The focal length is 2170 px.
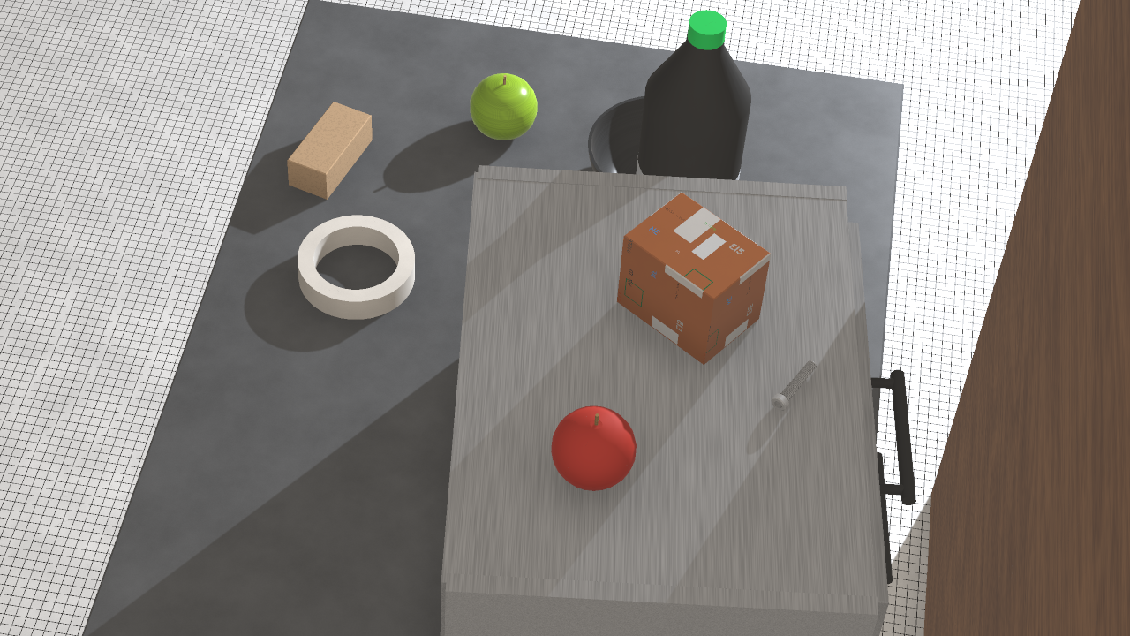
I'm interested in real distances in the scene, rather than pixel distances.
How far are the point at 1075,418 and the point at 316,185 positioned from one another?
0.718 meters

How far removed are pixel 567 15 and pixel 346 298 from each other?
137.3 cm

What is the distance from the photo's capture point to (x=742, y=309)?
5.271 feet

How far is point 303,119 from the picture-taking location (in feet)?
6.819

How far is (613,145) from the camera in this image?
2.049 metres

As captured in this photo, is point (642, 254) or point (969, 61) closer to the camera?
point (642, 254)

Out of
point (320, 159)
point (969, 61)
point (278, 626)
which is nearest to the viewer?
point (278, 626)

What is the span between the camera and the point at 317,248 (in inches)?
76.52

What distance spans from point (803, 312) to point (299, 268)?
0.499 metres

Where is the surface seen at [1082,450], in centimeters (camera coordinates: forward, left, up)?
(169.7, -40.5, -10.3)

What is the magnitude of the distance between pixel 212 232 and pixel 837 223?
53.02 inches

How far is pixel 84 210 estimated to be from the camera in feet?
9.474

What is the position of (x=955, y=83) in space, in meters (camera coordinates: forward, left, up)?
(3.139, -0.565, 0.339)

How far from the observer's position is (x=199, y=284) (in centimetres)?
281.3

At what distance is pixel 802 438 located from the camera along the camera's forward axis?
61.82 inches

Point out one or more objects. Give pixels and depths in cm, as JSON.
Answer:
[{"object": "bolt", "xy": [793, 386], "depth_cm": 158.9}, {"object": "box", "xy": [329, 150], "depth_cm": 200.5}]

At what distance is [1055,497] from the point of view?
5.861ft

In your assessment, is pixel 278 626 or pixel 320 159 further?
pixel 320 159
